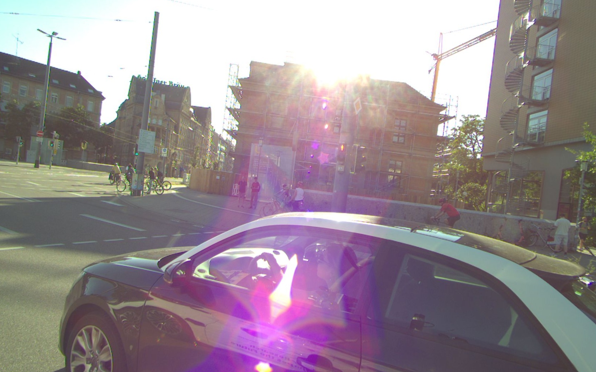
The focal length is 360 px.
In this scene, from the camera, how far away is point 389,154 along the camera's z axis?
3570cm

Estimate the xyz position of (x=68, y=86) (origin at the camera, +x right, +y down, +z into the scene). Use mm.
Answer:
(-49042, -20595, 77526)

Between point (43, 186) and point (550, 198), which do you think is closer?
point (43, 186)

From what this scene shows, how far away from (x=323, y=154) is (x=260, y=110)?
7.55 m

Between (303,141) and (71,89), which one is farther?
(71,89)

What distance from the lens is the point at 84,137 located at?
72.4 m

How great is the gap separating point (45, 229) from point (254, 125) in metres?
28.0

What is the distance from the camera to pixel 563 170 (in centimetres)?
2930

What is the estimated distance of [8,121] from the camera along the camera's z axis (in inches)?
2657

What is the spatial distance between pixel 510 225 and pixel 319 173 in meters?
19.1

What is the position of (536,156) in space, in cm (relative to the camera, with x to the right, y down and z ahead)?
(2225, -269, 3286)

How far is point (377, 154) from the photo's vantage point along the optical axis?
35.7 metres

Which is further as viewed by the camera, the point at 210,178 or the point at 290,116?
the point at 290,116

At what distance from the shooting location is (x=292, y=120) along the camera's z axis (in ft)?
117

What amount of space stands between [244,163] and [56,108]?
62019mm

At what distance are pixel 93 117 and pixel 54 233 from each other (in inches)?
3334

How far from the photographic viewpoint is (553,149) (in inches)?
1215

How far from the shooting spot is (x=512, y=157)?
108ft

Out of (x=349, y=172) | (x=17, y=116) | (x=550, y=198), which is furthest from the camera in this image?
(x=17, y=116)

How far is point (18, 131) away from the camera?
6591cm

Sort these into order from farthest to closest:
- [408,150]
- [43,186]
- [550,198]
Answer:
[408,150]
[550,198]
[43,186]

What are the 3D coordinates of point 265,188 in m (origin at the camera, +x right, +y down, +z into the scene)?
(-2.38, 0.15, 26.49)

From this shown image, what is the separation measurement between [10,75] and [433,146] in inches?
3089
